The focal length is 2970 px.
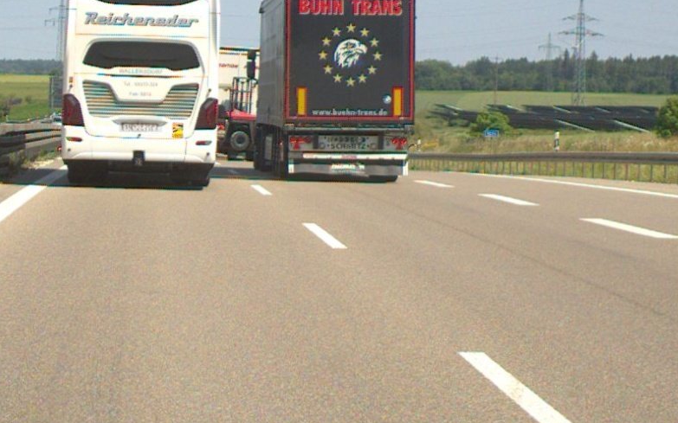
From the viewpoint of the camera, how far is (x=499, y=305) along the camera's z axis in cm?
2099

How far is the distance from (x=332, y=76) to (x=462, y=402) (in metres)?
42.4

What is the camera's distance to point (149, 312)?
65.5ft

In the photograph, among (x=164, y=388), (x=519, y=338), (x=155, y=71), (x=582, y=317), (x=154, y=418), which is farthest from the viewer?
(x=155, y=71)

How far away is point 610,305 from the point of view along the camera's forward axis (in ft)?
68.8

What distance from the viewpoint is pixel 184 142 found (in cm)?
4657

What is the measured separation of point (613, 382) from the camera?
15.6 m

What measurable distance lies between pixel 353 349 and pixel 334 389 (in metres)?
2.30

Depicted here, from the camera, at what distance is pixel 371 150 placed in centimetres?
5701

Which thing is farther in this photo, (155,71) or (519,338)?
(155,71)

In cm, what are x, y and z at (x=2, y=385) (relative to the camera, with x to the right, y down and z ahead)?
(-171, 88, 1502)

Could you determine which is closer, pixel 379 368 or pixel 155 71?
pixel 379 368

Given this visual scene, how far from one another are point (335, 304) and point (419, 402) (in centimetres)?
665

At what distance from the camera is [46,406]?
13995mm

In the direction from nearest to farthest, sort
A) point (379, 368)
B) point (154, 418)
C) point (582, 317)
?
point (154, 418) < point (379, 368) < point (582, 317)

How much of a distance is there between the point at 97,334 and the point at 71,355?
1.44 m

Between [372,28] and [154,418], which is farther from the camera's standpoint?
[372,28]

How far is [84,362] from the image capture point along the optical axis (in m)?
16.3

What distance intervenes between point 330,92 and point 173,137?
1061cm

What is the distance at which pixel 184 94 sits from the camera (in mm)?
46580

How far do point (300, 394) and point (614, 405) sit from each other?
5.12ft

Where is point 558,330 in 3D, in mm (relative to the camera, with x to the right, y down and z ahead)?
(1402, 751, 19093)

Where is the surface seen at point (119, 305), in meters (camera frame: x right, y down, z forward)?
(-1.50, 0.64, 20.30)
